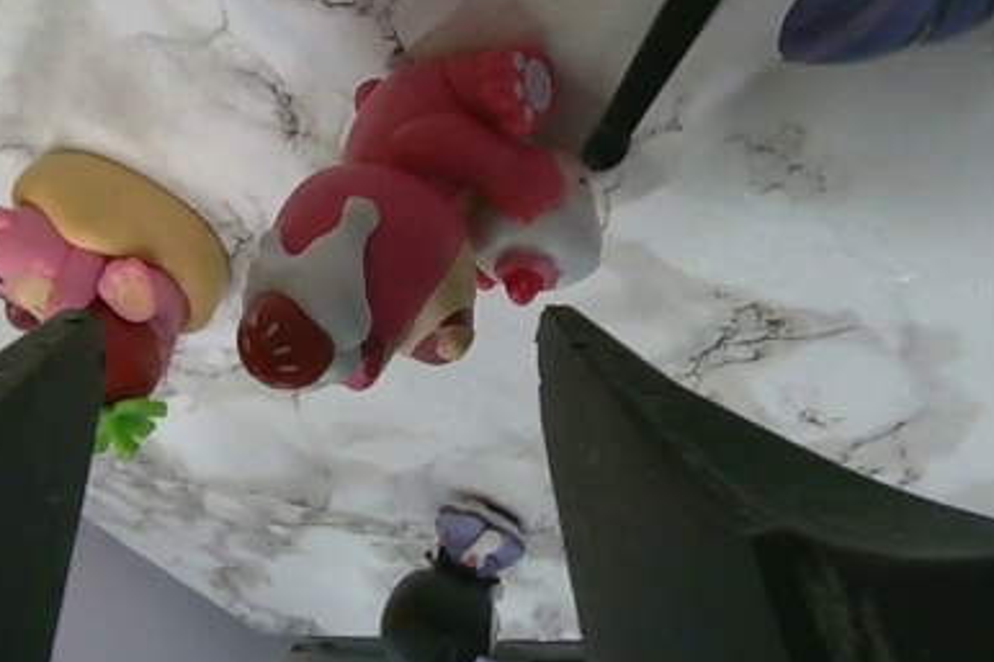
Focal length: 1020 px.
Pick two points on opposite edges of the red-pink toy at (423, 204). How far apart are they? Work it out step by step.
Physical size ≈ 6.2 cm
Endpoints: (303, 387), (528, 45)
Size in pixels = √((528 - 303)² + (387 - 45)²) = 409 px
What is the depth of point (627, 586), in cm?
10.1
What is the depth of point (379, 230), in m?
0.14
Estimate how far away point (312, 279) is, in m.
0.14
